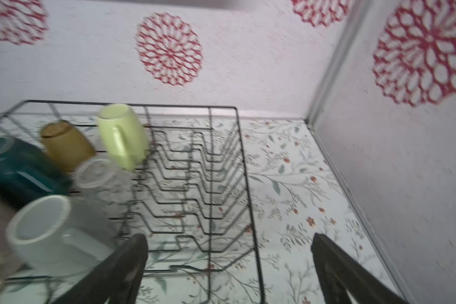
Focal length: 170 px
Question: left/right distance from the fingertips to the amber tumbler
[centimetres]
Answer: 31.7 centimeters left, approximately.

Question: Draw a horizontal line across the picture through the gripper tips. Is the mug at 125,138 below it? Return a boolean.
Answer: False.

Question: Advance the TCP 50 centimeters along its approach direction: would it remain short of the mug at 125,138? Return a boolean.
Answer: false

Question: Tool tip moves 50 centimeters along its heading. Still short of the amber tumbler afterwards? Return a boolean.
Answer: false

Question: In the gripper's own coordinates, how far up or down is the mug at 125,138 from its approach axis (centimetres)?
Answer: You'd move 4.7 centimeters down.

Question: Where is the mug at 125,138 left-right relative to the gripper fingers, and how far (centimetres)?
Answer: Should be 20.4 centimeters left.

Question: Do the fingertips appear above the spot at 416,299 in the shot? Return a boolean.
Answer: True.

